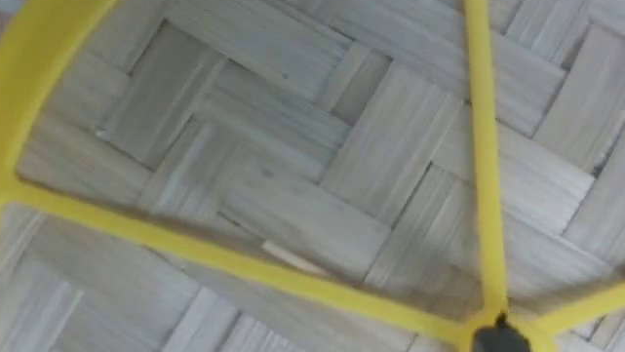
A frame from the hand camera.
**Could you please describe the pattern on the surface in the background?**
It has a woven pattern of flat, pale strips crossing over and under one another.

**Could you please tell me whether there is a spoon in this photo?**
No, there isn't.

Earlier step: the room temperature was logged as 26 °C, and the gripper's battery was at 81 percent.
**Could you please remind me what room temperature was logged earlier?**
The room temperature was logged as 26 °C.

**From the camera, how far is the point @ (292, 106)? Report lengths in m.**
0.173

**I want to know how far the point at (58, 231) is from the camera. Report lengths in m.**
0.175

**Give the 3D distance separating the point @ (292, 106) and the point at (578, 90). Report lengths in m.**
0.056

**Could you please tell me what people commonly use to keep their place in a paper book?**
A bookmark.

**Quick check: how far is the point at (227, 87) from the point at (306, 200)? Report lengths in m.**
0.028

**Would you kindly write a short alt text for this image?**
A close-up of a yellow frame with thin bars in front of a pale woven surface.

